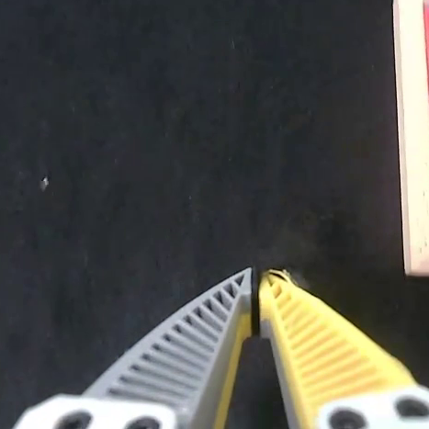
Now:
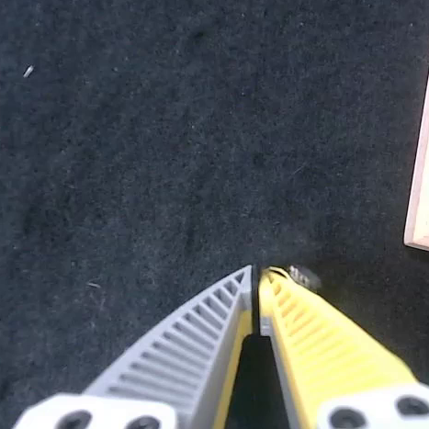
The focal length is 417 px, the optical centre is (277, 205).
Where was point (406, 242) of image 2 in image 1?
[406, 272]
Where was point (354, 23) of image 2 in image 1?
[319, 82]
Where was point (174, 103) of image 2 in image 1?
[172, 182]
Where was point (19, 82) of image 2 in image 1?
[40, 189]
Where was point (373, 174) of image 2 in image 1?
[362, 212]
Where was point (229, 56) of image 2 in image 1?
[214, 133]
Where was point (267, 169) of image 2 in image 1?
[263, 225]
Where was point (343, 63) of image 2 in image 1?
[315, 119]
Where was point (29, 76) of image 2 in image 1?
[48, 183]
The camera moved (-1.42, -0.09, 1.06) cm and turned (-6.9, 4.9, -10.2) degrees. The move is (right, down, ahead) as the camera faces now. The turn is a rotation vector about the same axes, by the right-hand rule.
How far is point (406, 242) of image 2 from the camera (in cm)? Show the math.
Match in image 1: (406, 272)
Lens distortion: small
Corrected for the turn = (406, 272) rotated by (6.9, -4.9, 10.2) degrees = (357, 238)
Shift in x = 357 - 406 = -49 px
Pixels from centre = 357 - 277 = 80 px
Depth = (focal length * move right - pixels from centre * move ahead) / shift = (417 * (-1.42) - 80 * 1.06) / (-49) = (-592.14 - 84.8) / (-49) = -676.94 / (-49) = 13.8 cm
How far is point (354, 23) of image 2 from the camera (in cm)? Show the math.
Match in image 1: (319, 82)
Lens distortion: small
Corrected for the turn = (319, 82) rotated by (6.9, -4.9, 10.2) degrees = (311, 33)
Shift in x = 311 - 354 = -43 px
Pixels from centre = 311 - 277 = 34 px
Depth = (focal length * move right - pixels from centre * move ahead) / shift = (417 * (-1.42) - 34 * 1.06) / (-43) = (-592.14 - 36.04) / (-43) = -628.18 / (-43) = 14.6 cm
